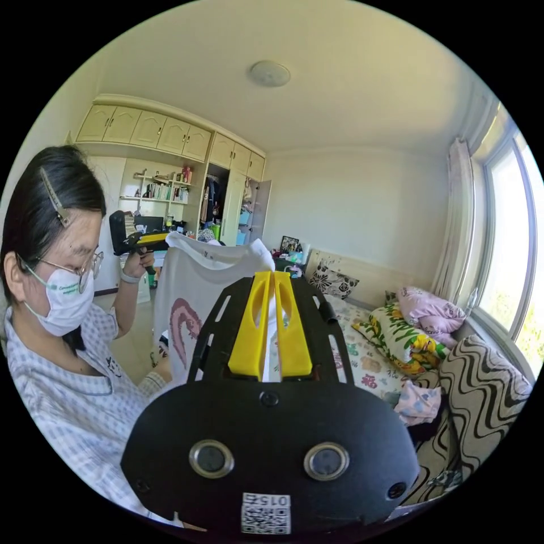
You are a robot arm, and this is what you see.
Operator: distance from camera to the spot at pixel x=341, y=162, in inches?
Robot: 80.0 inches, roughly.
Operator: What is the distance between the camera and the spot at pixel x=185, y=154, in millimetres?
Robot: Maybe 1729 millimetres.
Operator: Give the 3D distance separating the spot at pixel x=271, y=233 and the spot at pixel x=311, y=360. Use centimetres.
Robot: Best guess: 306.1 centimetres.
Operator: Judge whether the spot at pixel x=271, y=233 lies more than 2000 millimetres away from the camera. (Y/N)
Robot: Y
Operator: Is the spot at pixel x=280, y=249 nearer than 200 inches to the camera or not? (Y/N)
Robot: Y
